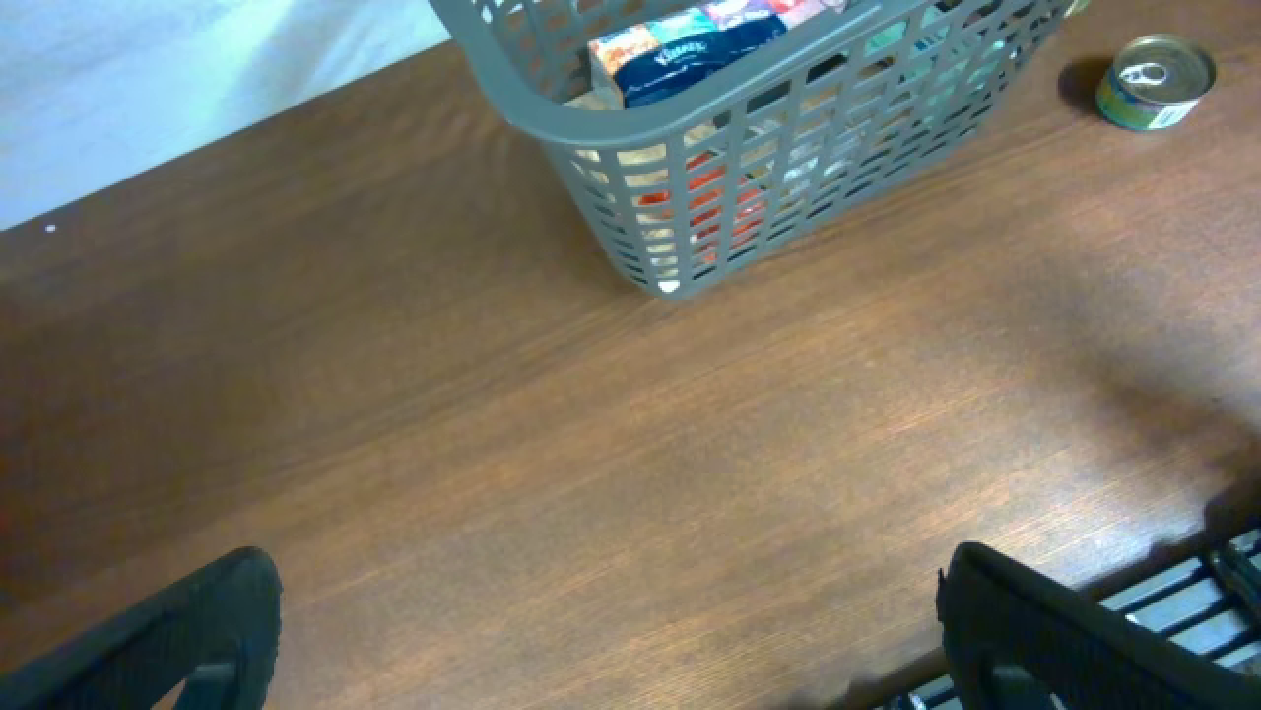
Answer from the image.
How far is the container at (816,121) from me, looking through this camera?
About 15in
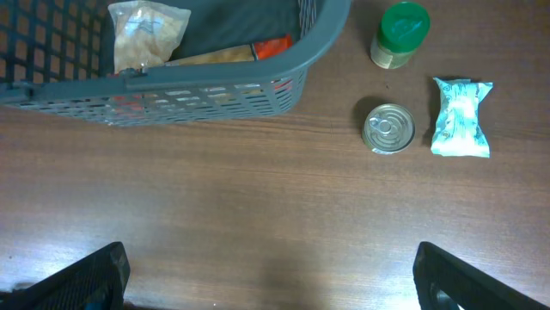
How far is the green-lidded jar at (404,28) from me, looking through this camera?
About 15in
